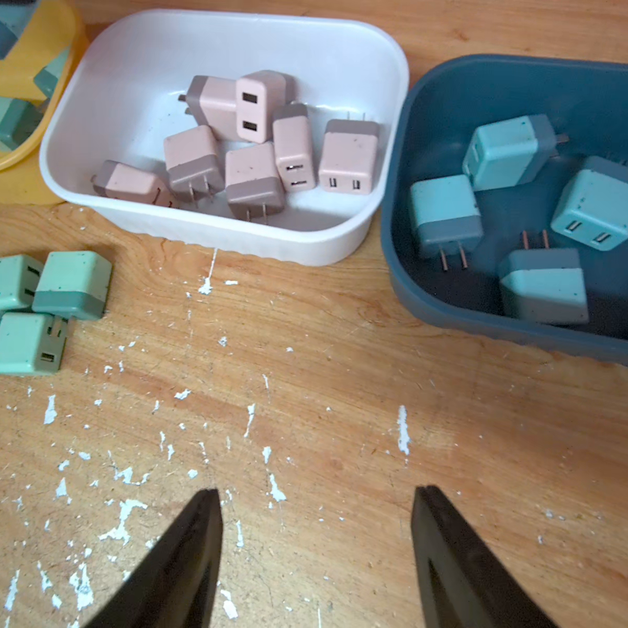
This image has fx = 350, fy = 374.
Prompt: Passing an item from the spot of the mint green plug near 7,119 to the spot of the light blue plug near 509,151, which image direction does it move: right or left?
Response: right

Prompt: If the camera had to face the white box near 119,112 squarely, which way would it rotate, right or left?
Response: left

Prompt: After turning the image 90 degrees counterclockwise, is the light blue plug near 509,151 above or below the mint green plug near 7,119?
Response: above

